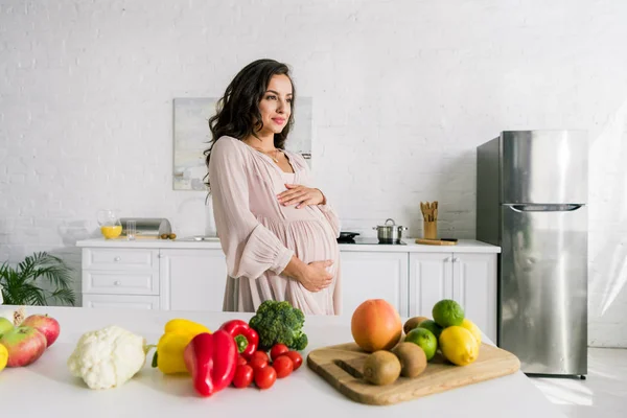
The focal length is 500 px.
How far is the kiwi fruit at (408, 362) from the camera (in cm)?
93.5
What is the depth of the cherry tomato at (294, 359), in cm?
103.0
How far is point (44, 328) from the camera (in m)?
1.137
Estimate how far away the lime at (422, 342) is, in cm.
101.0
